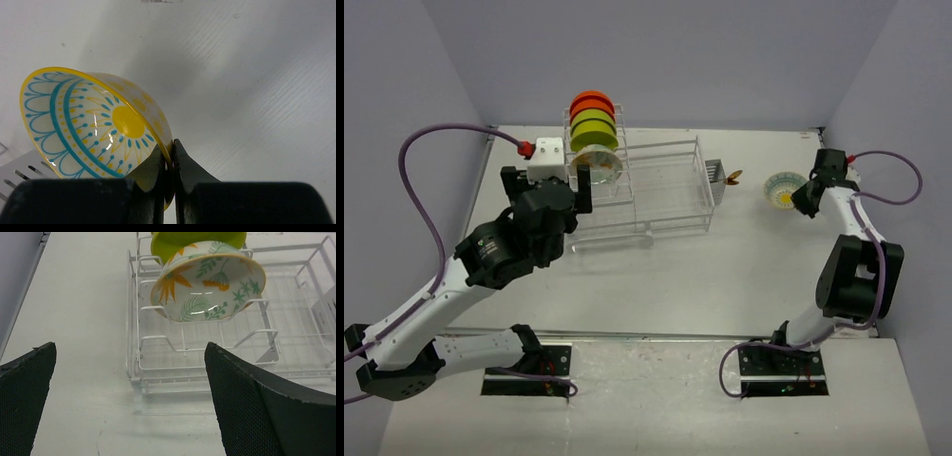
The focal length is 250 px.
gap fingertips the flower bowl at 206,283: 7.9 inches.
